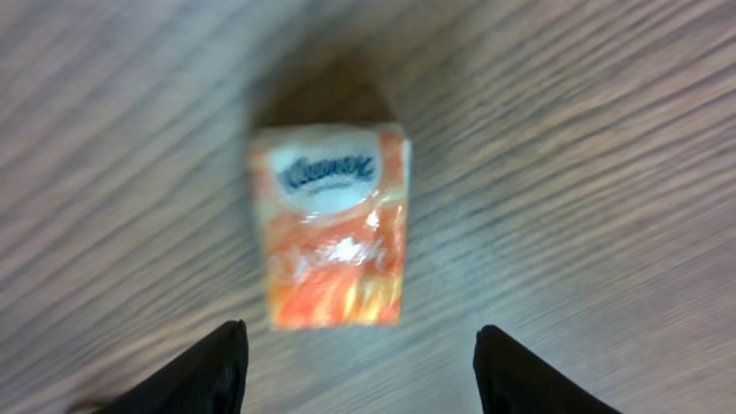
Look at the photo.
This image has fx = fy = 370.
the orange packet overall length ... 7.0 centimetres
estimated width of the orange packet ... 4.8 centimetres
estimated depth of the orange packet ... 11.4 centimetres
